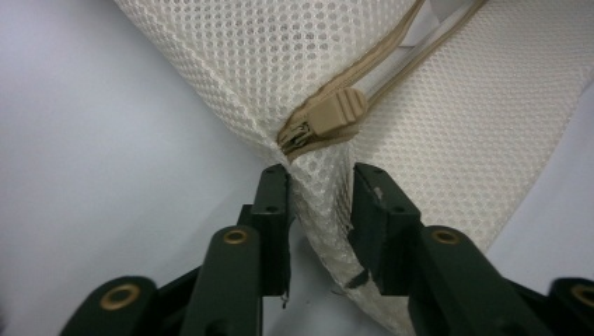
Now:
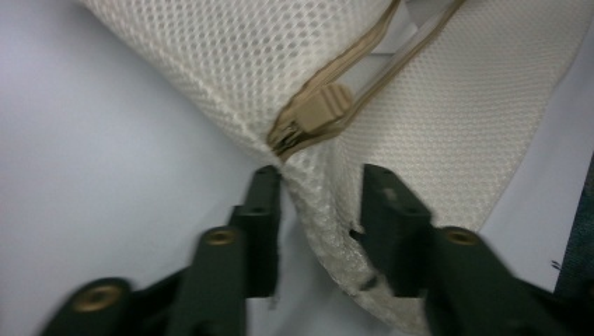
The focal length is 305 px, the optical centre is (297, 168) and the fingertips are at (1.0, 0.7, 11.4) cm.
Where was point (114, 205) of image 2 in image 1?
[123, 196]
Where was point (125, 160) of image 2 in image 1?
[133, 149]
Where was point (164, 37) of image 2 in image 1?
[179, 21]
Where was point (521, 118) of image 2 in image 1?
[547, 121]
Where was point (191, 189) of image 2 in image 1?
[198, 182]
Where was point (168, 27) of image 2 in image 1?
[185, 11]
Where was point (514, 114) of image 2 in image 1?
[540, 116]
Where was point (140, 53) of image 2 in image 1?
[149, 35]
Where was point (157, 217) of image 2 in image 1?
[166, 211]
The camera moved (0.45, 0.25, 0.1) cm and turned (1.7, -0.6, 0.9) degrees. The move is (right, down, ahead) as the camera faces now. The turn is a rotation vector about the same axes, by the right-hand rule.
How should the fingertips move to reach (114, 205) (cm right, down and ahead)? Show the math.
In image 1: (123, 196)
Lens distortion: small
With the camera's turn undone = (123, 196) rotated by (-1.7, 0.6, -0.9) degrees = (127, 208)
Disparity in x = 127 - 114 = 13 px
Pixels from centre = 127 - 297 = -170 px
Depth = (focal length * move right - pixels from centre * move ahead) / disparity = (305 * 0.45 - (-170) * 0.1) / 13 = (137.25 - (-17)) / 13 = 154.25 / 13 = 11.9 cm
Right of the camera = (x - centre x) * depth / focal length = (114 - 297) * 11.9 / 305 = -7.1 cm
Down from the camera = (y - centre y) * depth / focal length = (205 - 168) * 11.9 / 305 = 1.4 cm
From the fingertips = (right, down, depth) - fingertips = (-7.1, 1.4, 11.9) - (1.0, 0.7, 11.4) = (-8.1, 0.7, 0.5) cm
Would the fingertips close on that exact spot? no
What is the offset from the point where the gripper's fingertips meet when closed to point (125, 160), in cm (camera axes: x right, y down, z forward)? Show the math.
In image 1: (133, 149)
Lens distortion: small
With the camera's turn undone = (133, 149) rotated by (-1.7, 0.6, -0.9) degrees = (137, 161)
Disparity in x = 137 - 125 = 12 px
Pixels from centre = 137 - 297 = -160 px
Depth = (focal length * move right - pixels from centre * move ahead) / disparity = (305 * 0.45 - (-160) * 0.1) / 12 = (137.25 - (-16)) / 12 = 153.25 / 12 = 12.8 cm
Right of the camera = (x - centre x) * depth / focal length = (125 - 297) * 12.8 / 305 = -7.2 cm
Down from the camera = (y - centre y) * depth / focal length = (160 - 168) * 12.8 / 305 = -0.3 cm
From the fingertips = (right, down, depth) - fingertips = (-7.2, -0.3, 12.8) - (1.0, 0.7, 11.4) = (-8.2, -1.0, 1.4) cm
Would the fingertips close on that exact spot? no
